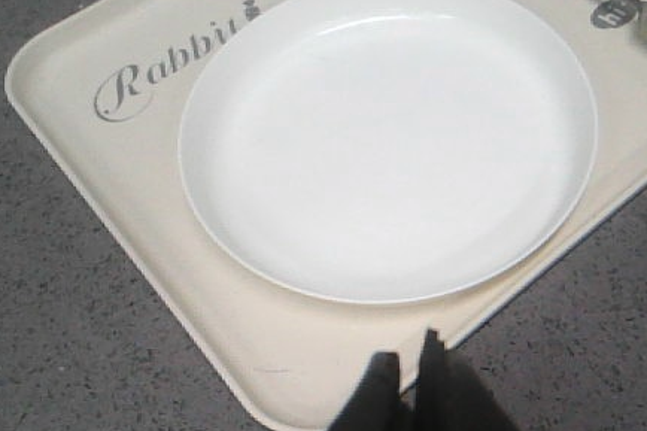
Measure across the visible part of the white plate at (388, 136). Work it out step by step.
Physical size ≈ 18.2 cm
Edges: (181, 139), (595, 139)
Size in the image = 595 - 181 = 414 px
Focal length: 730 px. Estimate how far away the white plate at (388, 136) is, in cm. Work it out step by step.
Distance from the camera = focal length · physical size / size in the image = 730 · 18.2 / 414 = 32.1 cm
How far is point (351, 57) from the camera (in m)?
0.37
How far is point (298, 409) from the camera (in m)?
0.28
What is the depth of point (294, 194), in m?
0.33
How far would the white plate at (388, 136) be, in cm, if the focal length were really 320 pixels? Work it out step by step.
Distance from the camera = focal length · physical size / size in the image = 320 · 18.2 / 414 = 14.1 cm
